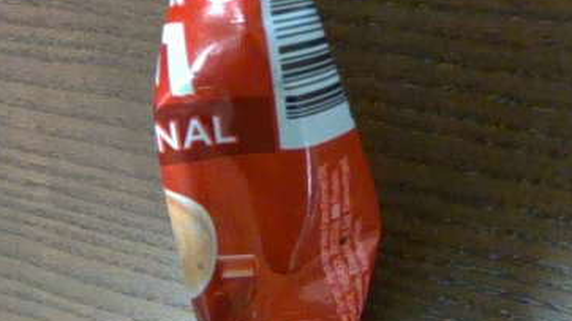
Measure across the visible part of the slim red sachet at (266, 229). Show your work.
True span ≈ 2.9 cm
Opposite edges: (177, 250), (379, 204)
Apparent span = √((379 − 177)² + (250 − 204)²) = 207 px
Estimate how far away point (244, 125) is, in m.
0.06
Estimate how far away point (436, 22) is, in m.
0.07
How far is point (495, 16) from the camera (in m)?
0.07
